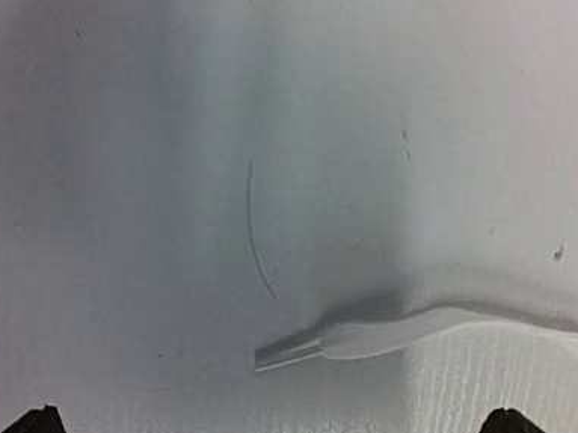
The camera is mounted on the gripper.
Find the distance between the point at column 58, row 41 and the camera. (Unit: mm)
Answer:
132 mm
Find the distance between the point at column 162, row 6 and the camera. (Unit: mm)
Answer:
136 mm
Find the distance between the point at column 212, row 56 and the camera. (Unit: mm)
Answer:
138 mm
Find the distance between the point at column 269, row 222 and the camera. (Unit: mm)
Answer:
139 mm
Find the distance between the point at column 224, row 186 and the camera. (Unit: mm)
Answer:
138 mm
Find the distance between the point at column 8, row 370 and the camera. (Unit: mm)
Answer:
129 mm
